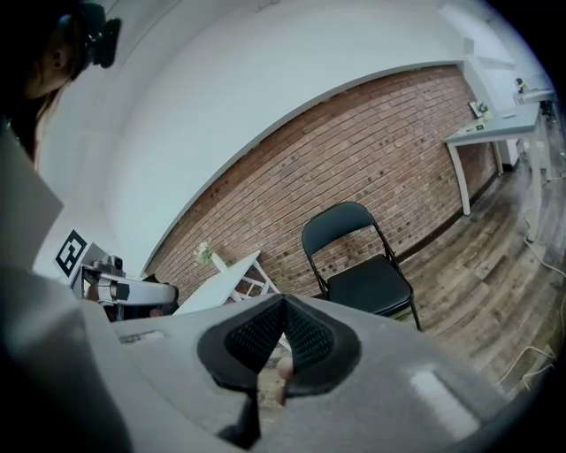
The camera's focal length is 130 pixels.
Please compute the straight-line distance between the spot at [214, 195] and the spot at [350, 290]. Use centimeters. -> Somewhere around 120.1 cm.
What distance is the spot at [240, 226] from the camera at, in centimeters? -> Maybe 109.8 cm.
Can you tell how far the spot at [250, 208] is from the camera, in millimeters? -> Close to 1039 mm.
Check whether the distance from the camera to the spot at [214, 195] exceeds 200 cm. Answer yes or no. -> no
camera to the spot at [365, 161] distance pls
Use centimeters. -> About 81.0 cm from the camera.
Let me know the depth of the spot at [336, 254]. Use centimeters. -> 103.6 cm or so.
